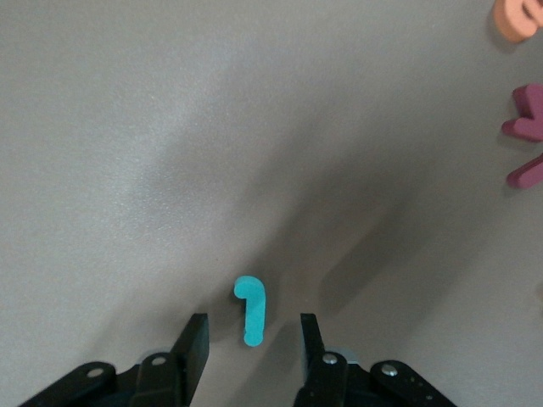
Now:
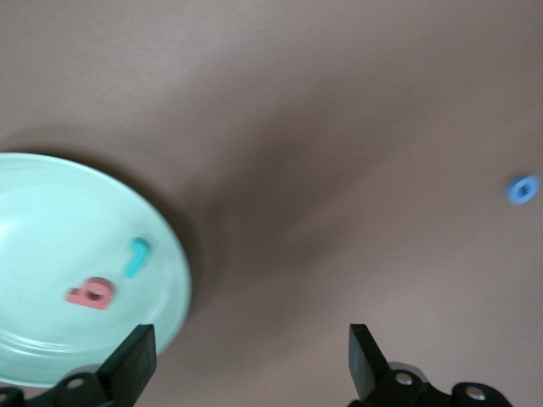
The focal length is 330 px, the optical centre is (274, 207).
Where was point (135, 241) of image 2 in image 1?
out of view
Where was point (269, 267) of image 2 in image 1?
out of view
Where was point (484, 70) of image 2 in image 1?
[281, 296]
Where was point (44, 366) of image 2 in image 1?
out of view
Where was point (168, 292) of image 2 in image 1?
out of view
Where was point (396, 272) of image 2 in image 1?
out of view
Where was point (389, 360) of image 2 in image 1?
on the gripper
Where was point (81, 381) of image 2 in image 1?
on the gripper
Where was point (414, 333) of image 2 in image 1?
out of view
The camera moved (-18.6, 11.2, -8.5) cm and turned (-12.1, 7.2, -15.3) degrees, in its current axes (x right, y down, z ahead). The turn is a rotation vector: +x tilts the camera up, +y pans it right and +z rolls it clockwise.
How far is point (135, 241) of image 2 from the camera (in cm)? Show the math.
In image 1: out of view, so can't triangulate
Estimated depth ≈ 24.9 cm
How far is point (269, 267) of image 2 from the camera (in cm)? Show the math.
In image 1: out of view, so can't triangulate
Estimated depth ≈ 28.5 cm
